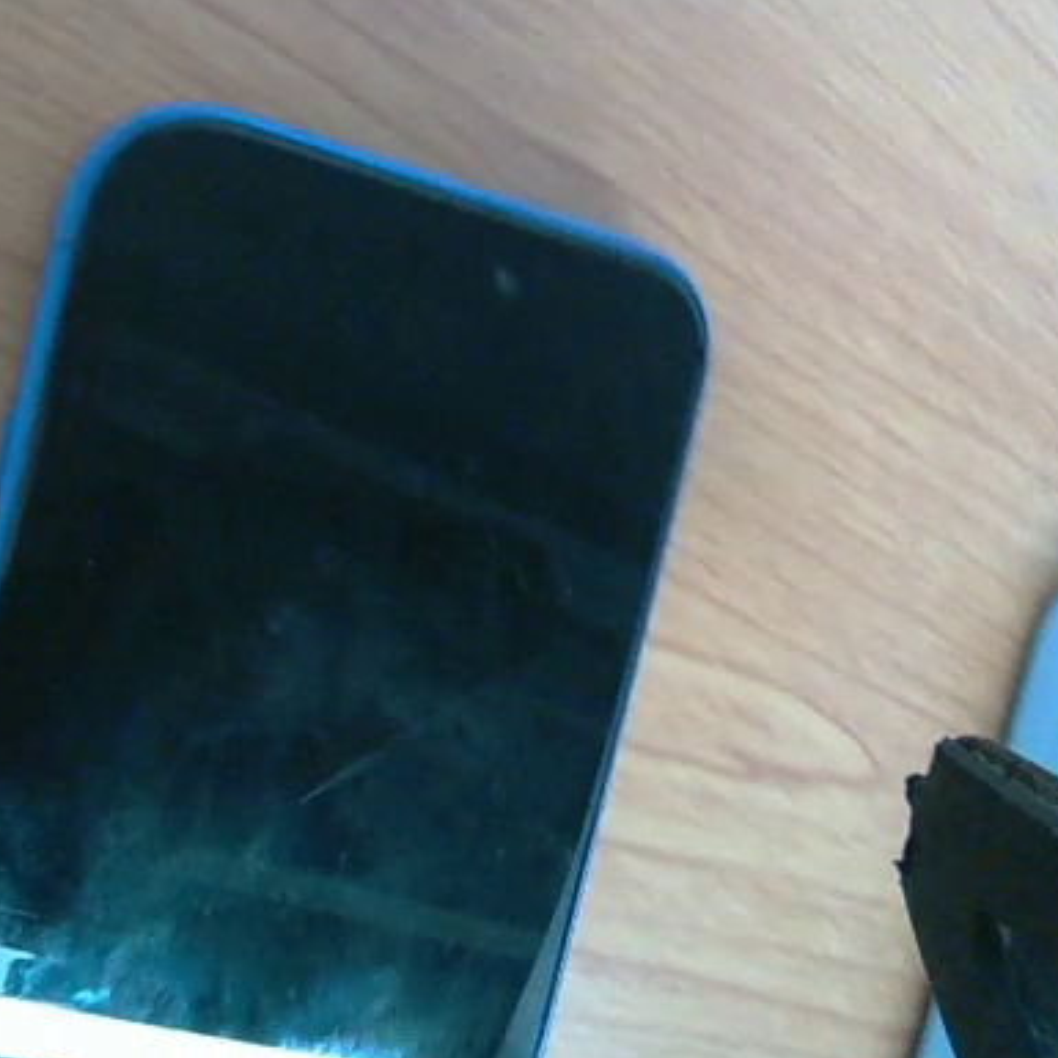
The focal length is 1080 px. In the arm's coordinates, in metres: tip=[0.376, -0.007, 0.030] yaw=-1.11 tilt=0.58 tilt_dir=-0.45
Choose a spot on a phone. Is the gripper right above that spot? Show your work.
Phone: at (344, 452)
Spot straight below the gripper: (330, 743)
Gap right in the image ≈ 0.002 m
Gap up in the image ≈ 0.030 m
Image right, in the arm's axes = (cos(yaw), sin(yaw)) = (cos(-1.11), sin(-1.11)) = (0.445, -0.896)
Image up, in the arm's axes = (-sin(yaw), cos(yaw)) = (0.896, 0.445)
Move = gap right × image right + gap up × image up = 0.002 × (0.445, -0.896) + 0.030 × (0.896, 0.445) = (0.028, 0.012) m
New position = tip + move = (0.376, -0.007) + (0.028, 0.012) = (0.404, 0.005) m
Length of the move = √(0.028² + 0.012²) = 0.030 m
Lined up (within 0.02 m)? 0.030 ≥ 0.02, so no
